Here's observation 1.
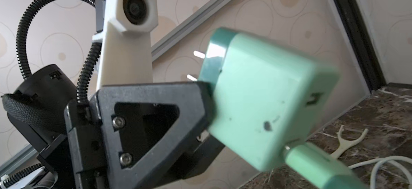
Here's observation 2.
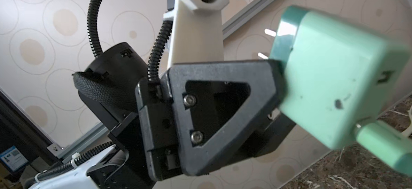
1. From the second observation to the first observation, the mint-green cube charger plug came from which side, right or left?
Right.
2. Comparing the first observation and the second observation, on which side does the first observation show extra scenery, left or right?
Right.
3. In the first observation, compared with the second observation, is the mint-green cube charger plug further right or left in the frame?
Left.
